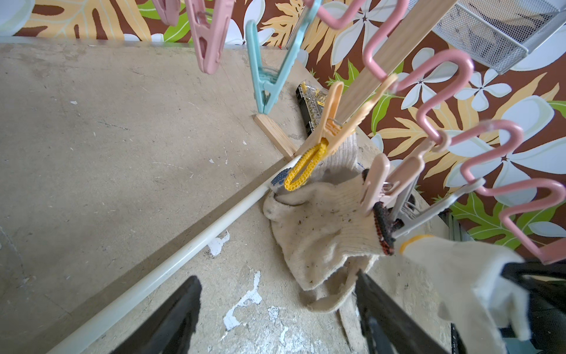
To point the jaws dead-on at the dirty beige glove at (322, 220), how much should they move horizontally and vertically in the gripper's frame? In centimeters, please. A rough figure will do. right: 4 cm, down: 5 cm
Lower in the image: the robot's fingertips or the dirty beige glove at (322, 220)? the robot's fingertips
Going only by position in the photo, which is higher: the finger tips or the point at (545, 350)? the finger tips
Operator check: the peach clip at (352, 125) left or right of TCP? right
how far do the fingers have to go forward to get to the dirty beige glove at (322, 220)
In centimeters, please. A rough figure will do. 11 cm
